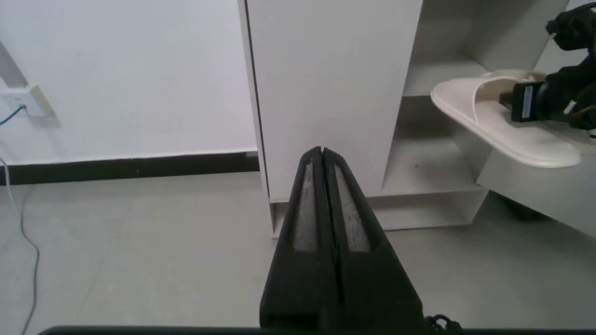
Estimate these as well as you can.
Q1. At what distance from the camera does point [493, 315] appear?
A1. Roughly 0.647 meters.

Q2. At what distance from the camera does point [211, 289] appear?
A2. Roughly 0.702 meters.

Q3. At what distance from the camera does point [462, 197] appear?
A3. Roughly 0.802 meters.

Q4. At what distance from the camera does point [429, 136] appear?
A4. Roughly 0.847 meters.

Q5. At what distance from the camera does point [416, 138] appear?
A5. Roughly 0.845 meters.

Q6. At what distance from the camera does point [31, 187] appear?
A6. Roughly 0.931 meters.

